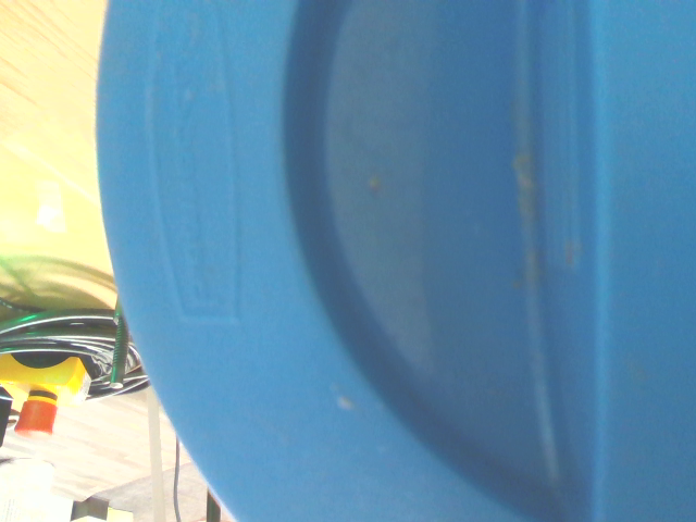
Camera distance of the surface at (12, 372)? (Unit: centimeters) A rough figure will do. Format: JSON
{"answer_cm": 62}
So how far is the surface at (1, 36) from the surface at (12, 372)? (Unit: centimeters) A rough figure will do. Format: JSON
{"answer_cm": 40}
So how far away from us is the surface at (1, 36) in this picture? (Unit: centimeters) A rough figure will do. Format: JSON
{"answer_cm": 32}
